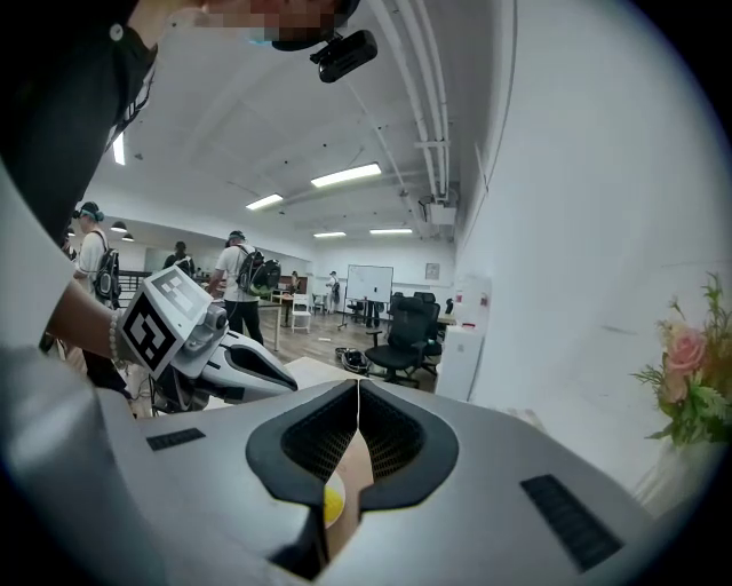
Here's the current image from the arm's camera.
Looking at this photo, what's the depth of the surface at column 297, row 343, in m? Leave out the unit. 2.95
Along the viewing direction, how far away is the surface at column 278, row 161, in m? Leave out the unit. 2.80
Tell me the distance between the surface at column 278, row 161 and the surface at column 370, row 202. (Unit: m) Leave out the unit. 2.26
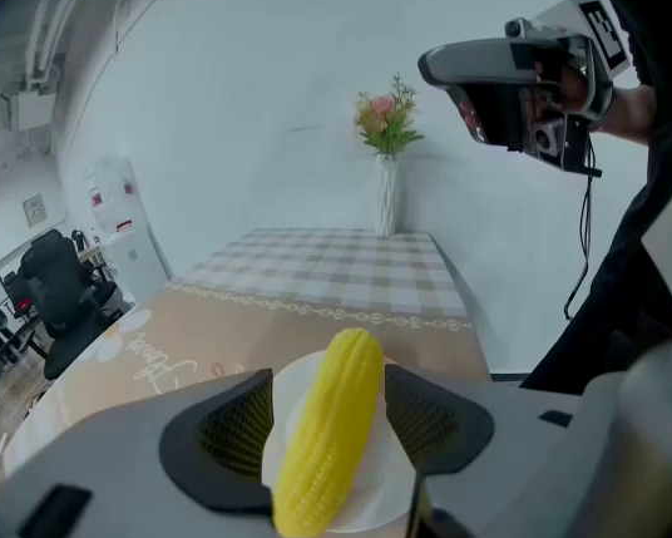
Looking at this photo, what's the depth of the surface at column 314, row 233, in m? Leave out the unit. 0.56
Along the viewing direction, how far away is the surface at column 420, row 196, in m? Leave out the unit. 0.49
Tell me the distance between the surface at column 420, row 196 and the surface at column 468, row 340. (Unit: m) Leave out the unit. 0.42
